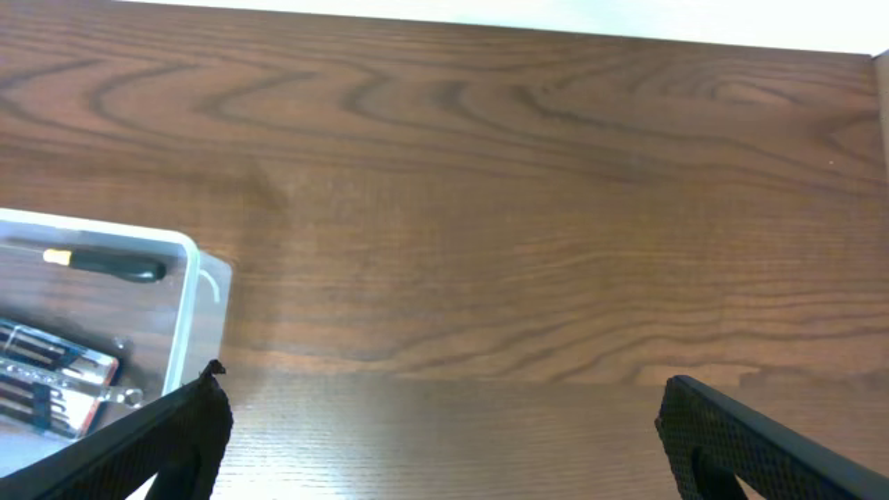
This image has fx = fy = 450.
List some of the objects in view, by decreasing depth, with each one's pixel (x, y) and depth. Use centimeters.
clear plastic bin: [163, 334]; 39.4 cm
black handled screwdriver: [132, 268]; 38.6 cm
screwdriver bit set: [49, 382]; 36.9 cm

